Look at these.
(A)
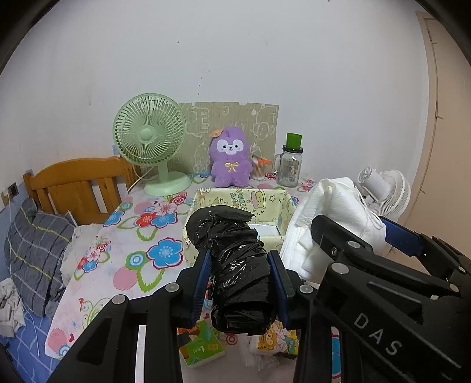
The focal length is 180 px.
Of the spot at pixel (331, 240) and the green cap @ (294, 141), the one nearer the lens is the spot at pixel (331, 240).
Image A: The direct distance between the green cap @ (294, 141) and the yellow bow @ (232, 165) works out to two hundred twenty millimetres.
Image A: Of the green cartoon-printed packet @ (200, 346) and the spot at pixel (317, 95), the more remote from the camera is the spot at pixel (317, 95).
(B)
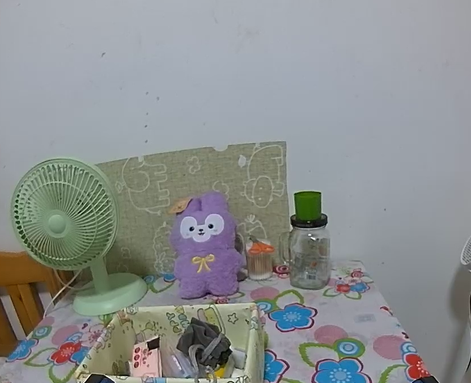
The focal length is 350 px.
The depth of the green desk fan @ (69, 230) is five hundred sixty-five millimetres.
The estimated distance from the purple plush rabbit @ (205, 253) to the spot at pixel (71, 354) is three hundred sixteen millimetres.
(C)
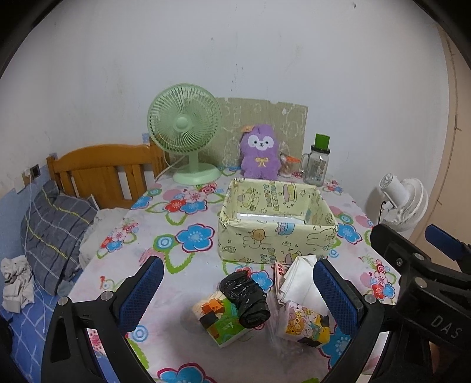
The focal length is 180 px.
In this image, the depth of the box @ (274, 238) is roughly two hundred seventy-four millimetres.
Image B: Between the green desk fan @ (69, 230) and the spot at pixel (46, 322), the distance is two hundred thirty-three millimetres.
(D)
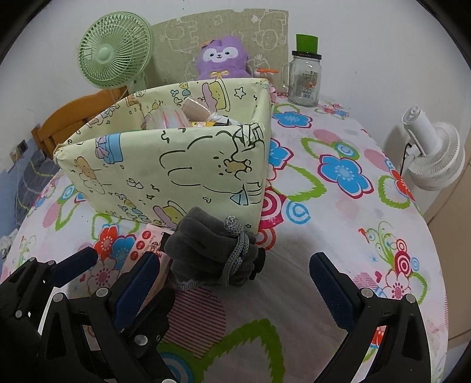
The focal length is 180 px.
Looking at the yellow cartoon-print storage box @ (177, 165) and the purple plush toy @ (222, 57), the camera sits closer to the yellow cartoon-print storage box.
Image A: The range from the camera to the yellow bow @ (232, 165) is five hundred ninety-three millimetres.
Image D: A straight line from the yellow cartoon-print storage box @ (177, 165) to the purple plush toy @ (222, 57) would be four hundred fourteen millimetres long.
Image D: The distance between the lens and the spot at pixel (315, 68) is two hundred ninety-six millimetres.
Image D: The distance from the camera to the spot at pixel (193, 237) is one hundred one millimetres.
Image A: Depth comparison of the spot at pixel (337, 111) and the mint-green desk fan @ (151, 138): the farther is the spot at pixel (337, 111).
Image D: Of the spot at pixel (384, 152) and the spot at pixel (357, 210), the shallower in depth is the spot at pixel (357, 210).
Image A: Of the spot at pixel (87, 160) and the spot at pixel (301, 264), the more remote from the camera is the spot at pixel (87, 160).
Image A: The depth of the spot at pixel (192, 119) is six hundred thirty-four millimetres.
